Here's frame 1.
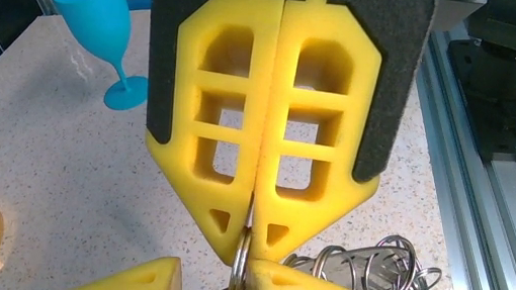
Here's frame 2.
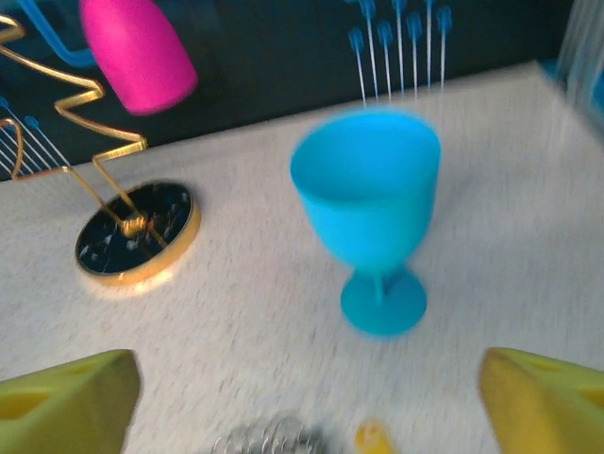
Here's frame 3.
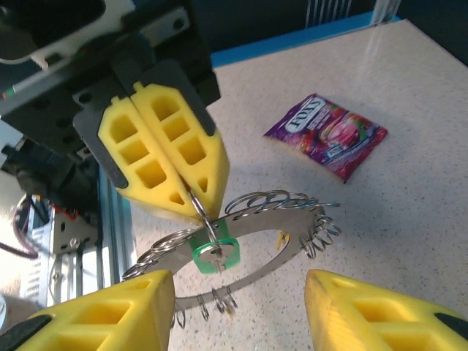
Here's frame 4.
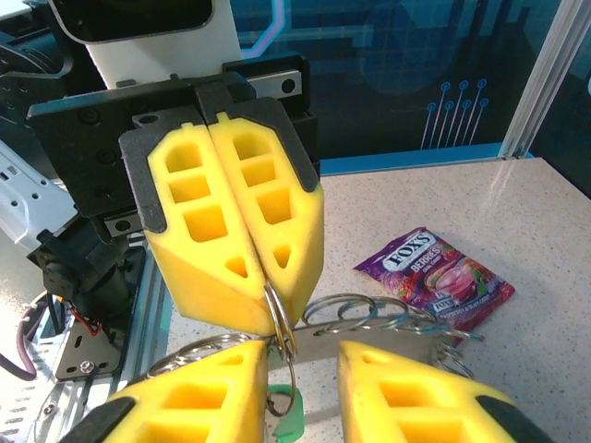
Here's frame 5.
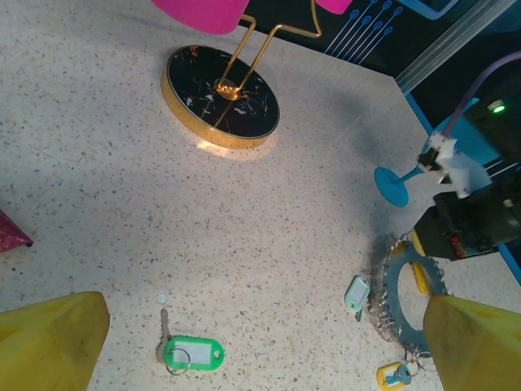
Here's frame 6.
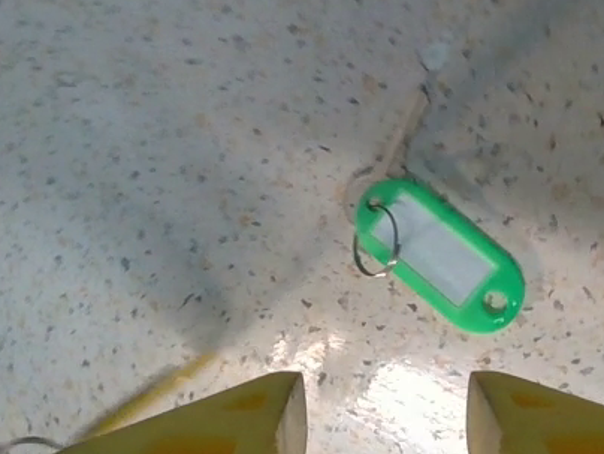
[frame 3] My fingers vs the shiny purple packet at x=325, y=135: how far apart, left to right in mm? In the left-right direction, the shiny purple packet at x=325, y=135 is displaced from the claw by 147 mm right.
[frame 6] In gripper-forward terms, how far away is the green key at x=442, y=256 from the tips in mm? The forward distance from the fingertips along the tool axis to the green key at x=442, y=256 is 57 mm.
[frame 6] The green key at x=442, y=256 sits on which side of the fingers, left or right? With respect to the fingers, the green key at x=442, y=256 is located on the right.
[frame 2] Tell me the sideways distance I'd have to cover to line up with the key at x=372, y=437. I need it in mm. The side offset from the fingertips to the key at x=372, y=437 works out to 48 mm right.
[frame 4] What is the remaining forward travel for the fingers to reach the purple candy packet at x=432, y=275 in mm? The forward offset of the purple candy packet at x=432, y=275 from the gripper's fingertips along the gripper's axis is 327 mm.
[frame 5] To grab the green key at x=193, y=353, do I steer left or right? In the photo, the green key at x=193, y=353 is found to the left of the gripper.
